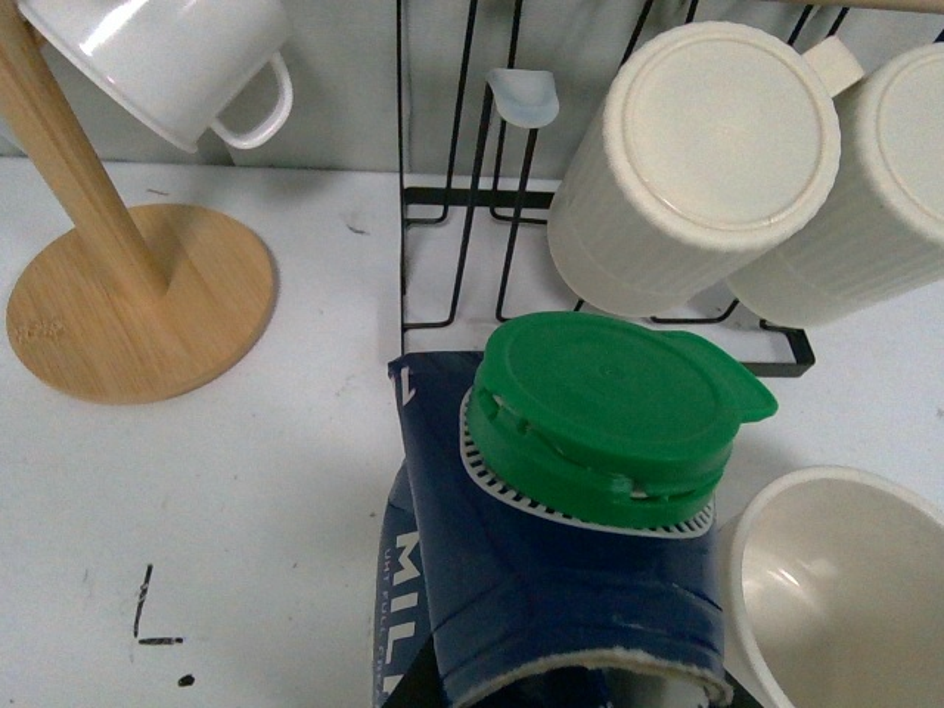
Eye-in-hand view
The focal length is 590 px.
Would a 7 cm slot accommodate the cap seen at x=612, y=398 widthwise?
Yep.

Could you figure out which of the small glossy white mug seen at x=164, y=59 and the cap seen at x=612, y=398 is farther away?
Looks like the small glossy white mug.

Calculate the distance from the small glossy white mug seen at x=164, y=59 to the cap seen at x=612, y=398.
It's about 20.7 cm.

